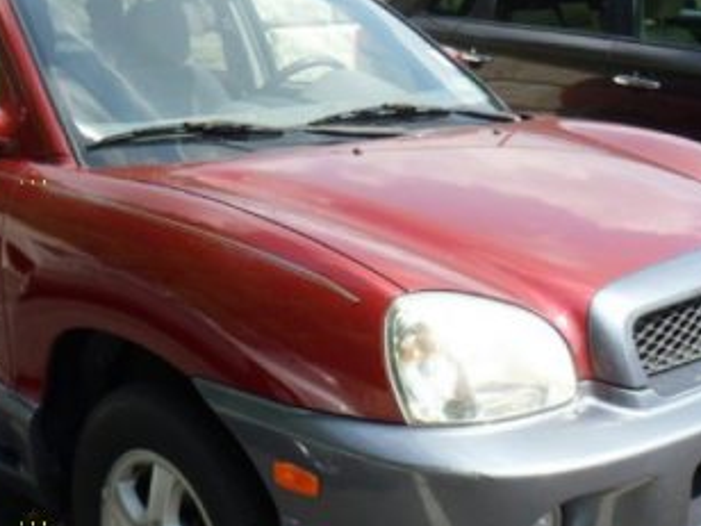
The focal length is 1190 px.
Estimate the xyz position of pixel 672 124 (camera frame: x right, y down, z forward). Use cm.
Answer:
(155, -67, 583)

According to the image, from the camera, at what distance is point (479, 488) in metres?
2.18

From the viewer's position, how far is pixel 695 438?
241 cm

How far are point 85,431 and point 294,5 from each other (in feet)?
5.39

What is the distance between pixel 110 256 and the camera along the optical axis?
2657 mm

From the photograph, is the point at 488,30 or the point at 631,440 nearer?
the point at 631,440

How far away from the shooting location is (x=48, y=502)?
117 inches

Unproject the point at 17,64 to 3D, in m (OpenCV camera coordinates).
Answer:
(-0.87, -0.51, 3.06)

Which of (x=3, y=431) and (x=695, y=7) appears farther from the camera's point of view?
(x=695, y=7)

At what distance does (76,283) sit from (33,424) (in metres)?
0.43

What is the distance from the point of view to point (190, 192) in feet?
8.86

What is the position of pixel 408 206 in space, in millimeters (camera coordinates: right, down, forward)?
(129, -127, 2684)

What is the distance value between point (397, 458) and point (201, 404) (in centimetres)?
54

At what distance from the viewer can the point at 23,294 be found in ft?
9.55

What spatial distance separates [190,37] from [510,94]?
3.37 m

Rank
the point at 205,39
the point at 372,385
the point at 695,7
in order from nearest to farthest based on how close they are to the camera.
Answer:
the point at 372,385 < the point at 205,39 < the point at 695,7

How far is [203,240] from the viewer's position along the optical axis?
2.51 meters

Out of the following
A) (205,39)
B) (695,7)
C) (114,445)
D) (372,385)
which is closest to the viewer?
(372,385)

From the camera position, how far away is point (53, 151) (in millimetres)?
2942

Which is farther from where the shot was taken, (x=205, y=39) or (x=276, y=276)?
(x=205, y=39)

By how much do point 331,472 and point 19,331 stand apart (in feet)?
3.57

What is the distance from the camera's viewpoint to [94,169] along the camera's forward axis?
2875mm

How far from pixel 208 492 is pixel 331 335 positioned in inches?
18.1
